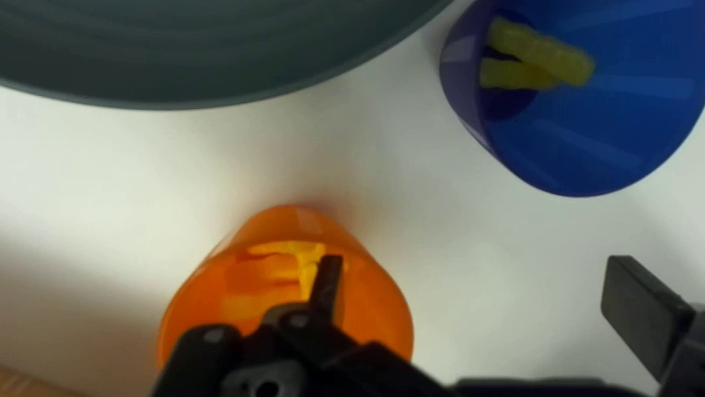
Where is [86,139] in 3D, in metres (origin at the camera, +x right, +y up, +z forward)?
(-0.103, 0.023, 0.196)

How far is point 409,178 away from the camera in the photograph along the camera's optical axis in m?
0.217

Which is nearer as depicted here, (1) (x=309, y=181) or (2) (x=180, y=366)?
(2) (x=180, y=366)

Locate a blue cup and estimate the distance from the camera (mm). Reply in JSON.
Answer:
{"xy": [620, 129], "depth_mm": 170}

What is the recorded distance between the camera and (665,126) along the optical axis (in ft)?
0.508

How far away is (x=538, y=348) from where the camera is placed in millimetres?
253

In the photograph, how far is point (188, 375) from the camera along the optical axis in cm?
9.7

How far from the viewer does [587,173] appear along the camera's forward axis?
0.160 m

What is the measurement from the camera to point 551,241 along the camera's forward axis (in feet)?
0.775

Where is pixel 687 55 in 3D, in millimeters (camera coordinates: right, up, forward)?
(106, 46, 150)

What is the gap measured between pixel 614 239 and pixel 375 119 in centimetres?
13.9

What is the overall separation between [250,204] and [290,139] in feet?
0.108

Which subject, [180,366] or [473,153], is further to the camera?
[473,153]

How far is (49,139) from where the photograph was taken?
194 mm

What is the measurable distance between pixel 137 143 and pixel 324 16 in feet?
0.309

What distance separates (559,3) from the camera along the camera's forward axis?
183mm

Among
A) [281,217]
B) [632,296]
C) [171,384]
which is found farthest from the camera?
[281,217]

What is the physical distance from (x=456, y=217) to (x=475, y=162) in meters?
0.027
